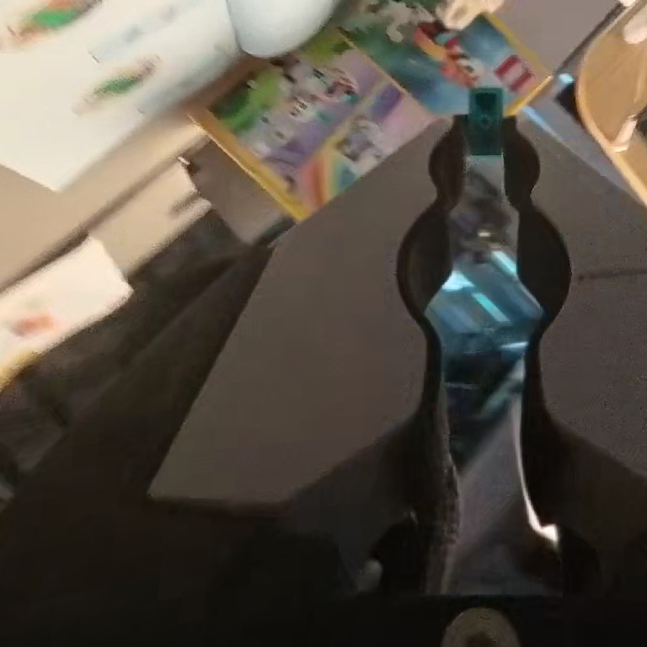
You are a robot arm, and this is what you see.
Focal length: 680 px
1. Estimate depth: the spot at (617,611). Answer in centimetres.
Looks like 5.4 centimeters.
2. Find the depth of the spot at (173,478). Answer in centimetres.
It's about 7.7 centimeters away.
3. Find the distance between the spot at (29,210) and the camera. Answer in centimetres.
Somewhere near 40.9 centimeters.
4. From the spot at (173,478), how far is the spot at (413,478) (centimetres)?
Roughly 2.4 centimeters in a straight line.
